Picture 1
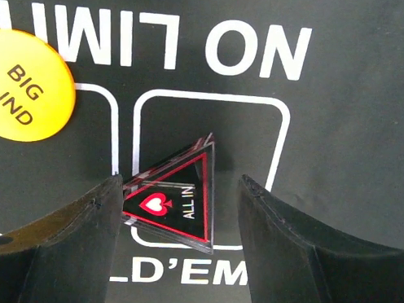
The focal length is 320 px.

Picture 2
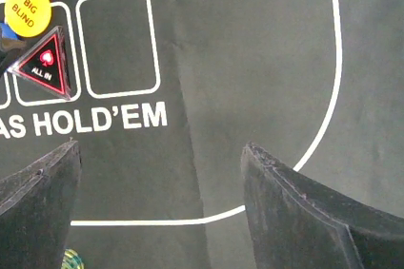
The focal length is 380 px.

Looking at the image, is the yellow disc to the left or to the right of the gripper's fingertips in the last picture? Left.
